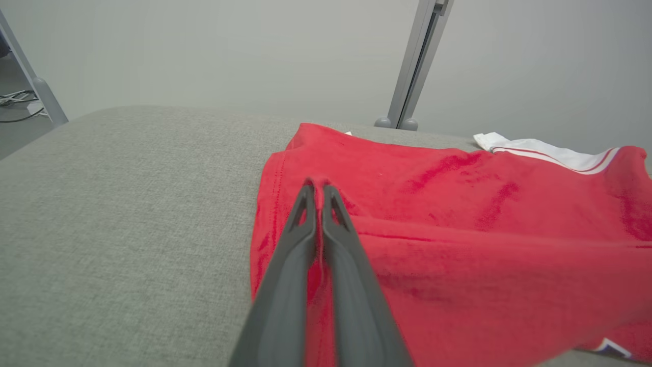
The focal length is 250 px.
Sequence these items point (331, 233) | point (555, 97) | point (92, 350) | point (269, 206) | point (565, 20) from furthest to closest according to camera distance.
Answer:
point (555, 97) > point (565, 20) > point (269, 206) > point (92, 350) > point (331, 233)

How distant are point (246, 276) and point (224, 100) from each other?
611 mm

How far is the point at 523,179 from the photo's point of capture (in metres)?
0.242

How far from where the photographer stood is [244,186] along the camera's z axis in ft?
0.733

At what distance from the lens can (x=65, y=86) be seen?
0.705 meters

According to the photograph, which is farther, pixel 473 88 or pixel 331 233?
pixel 473 88

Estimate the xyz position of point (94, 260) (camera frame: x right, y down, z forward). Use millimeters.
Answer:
(-153, 56, 159)

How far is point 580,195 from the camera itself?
0.755 feet

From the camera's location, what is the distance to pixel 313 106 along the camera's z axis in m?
0.640

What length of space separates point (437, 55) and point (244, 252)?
578 mm

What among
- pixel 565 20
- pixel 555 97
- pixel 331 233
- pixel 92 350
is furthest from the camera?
pixel 555 97

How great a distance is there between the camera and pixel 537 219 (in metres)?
0.204

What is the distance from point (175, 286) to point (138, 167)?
0.144m

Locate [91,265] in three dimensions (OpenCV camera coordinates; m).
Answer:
(-0.153, 0.059, 0.156)

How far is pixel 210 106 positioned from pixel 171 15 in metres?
0.223

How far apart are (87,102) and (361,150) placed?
919 mm

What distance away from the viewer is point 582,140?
619mm

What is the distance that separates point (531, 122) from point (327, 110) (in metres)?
0.515

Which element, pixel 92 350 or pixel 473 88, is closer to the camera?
pixel 92 350

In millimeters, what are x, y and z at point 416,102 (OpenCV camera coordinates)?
(230, -183, 621)

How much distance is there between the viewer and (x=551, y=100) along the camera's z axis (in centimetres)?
57.1

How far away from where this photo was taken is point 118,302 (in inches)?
5.53
